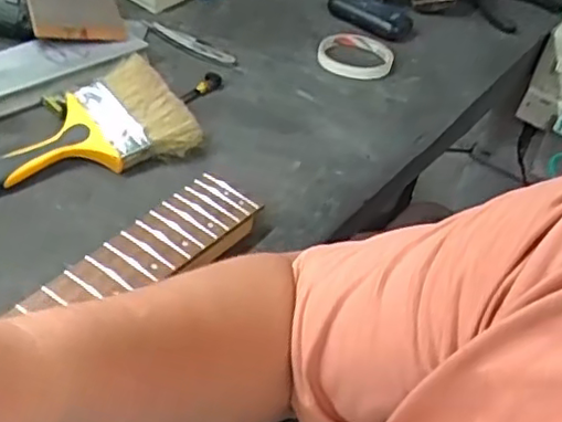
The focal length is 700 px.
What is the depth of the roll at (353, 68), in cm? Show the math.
Edges: (317, 48), (393, 64)
True size ~ 9.2 cm
Size in the image = sqrt((393 - 317)**2 + (64 - 48)**2) = 78 px
Distance = focal length * true size / size in the image = 700 * 9.2 / 78 = 82.6 cm
